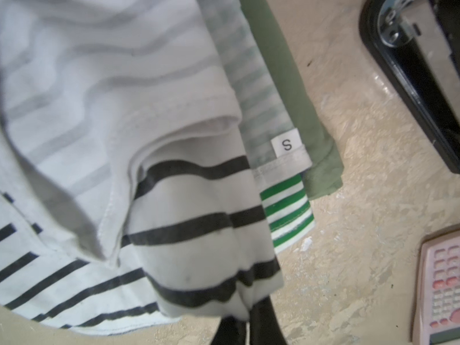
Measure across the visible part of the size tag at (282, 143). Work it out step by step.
True size ≈ 1.5 cm
Opposite edges: (273, 148), (299, 137)
Apparent size = √((299 − 273)² + (148 − 137)²) = 28 px
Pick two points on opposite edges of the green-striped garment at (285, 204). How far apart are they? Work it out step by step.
True size ≈ 3.7 cm
Opposite edges: (279, 183), (296, 241)
Apparent size = √((296 − 279)² + (241 − 183)²) = 60 px
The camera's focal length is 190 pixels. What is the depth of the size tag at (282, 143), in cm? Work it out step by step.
Distance from the camera = focal length × true size / apparent size = 190 × 1.5 / 28 = 10.2 cm
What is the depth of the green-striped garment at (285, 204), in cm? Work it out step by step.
Distance from the camera = focal length × true size / apparent size = 190 × 3.7 / 60 = 11.7 cm
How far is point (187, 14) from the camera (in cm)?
8.0
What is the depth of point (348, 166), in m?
0.160
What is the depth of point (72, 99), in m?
0.073
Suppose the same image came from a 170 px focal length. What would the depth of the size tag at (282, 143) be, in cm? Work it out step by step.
Distance from the camera = focal length × true size / apparent size = 170 × 1.5 / 28 = 9.1 cm
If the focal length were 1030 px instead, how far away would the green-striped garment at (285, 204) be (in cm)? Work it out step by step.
Distance from the camera = focal length × true size / apparent size = 1030 × 3.7 / 60 = 63.5 cm
